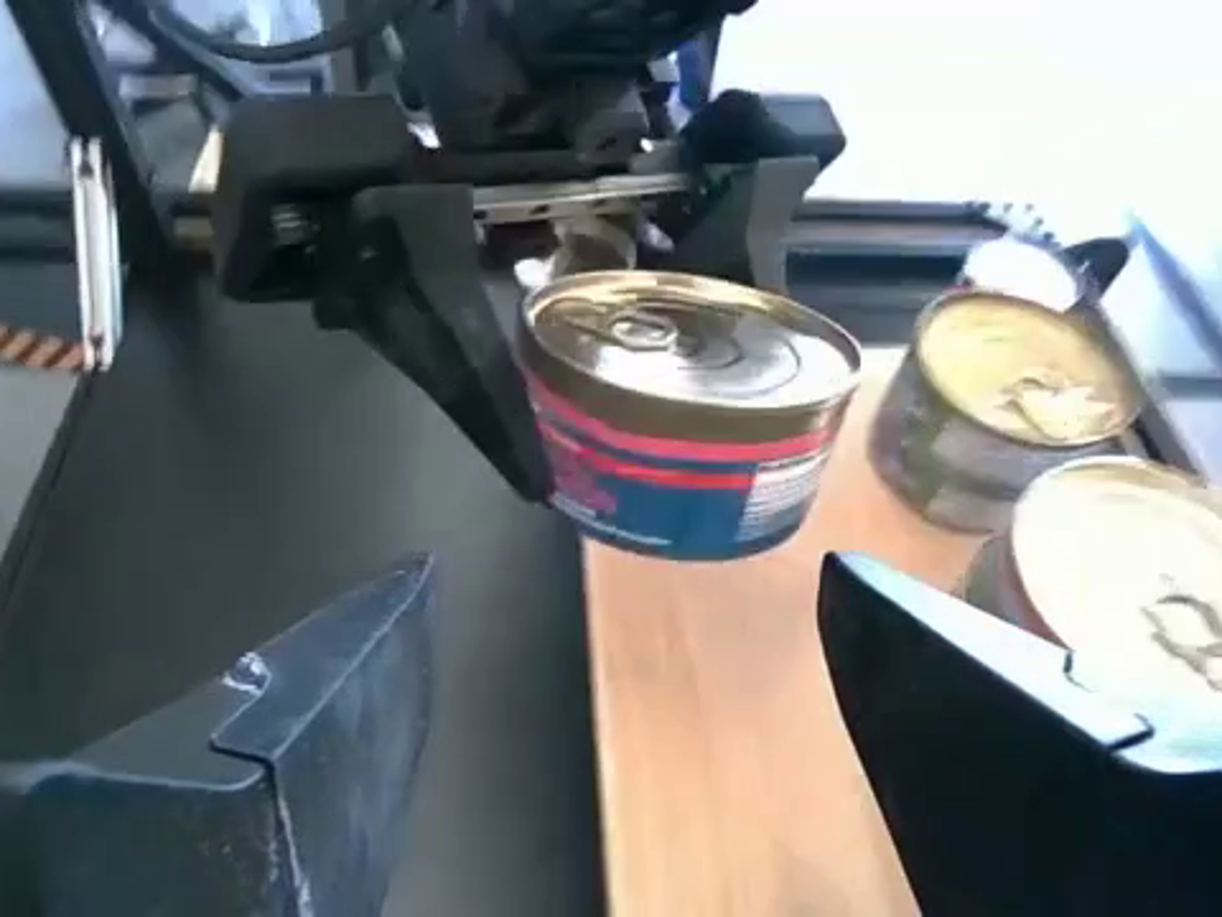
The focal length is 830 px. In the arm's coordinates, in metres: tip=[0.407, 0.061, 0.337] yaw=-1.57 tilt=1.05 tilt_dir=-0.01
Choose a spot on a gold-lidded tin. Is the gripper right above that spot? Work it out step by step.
Gold-lidded tin: pixel (1131, 569)
Going straight down, the gripper lands: below the picture
Error right in the picture ≈ 0.165 m
Error up in the picture ≈ 0.081 m
Picture right, in the arm's axes = (cos(yaw), sin(yaw)) = (cos(-1.57), sin(-1.57)) = (0.001, -1.000)
Picture up, in the arm's axes = (-sin(yaw), cos(yaw)) = (1.000, 0.001)
Move = error right * picture right + error up * picture up = 0.165 * (0.001, -1.000) + 0.081 * (1.000, 0.001) = (0.081, -0.165) m
Goal = tip + move = (0.407, 0.061) + (0.081, -0.165) = (0.488, -0.104) m
Length of the move = sqrt(0.081^2 + (-0.165)^2) = 0.184 m
Lined up (within 0.02 m)? 0.184 >= 0.02, so no
